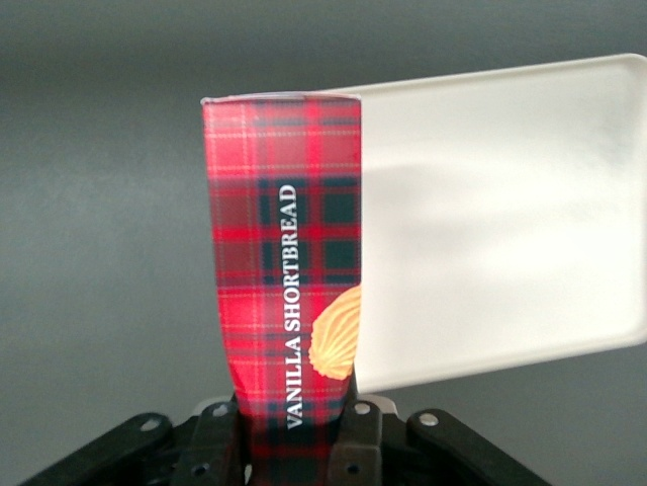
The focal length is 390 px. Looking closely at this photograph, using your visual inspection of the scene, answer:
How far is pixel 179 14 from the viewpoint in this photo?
1.016ft

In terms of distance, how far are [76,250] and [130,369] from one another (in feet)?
0.367

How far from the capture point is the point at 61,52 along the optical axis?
306 millimetres

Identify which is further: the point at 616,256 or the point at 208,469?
the point at 616,256

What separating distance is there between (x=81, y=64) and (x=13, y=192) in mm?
117

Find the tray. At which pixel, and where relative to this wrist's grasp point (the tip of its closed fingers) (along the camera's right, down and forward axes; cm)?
[505, 222], offset (17.4, -7.6, 18.8)

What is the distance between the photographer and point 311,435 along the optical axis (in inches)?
4.57

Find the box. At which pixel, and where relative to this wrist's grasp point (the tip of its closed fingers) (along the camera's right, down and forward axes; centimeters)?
(287,253), offset (0.2, -5.1, -6.0)

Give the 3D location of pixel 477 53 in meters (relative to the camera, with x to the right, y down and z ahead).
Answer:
(0.128, -0.165, 0.330)

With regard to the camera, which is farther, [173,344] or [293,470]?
[173,344]

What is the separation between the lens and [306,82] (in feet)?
1.062

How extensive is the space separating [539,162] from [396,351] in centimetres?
21.2

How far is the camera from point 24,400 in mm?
338

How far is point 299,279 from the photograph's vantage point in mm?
106

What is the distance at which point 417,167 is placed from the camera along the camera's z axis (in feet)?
1.114

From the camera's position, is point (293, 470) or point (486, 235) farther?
point (486, 235)

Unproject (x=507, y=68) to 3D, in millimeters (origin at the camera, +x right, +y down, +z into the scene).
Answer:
(155, -153, 332)

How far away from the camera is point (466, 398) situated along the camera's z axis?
1.237ft

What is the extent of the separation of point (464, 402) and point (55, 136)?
43.0 cm
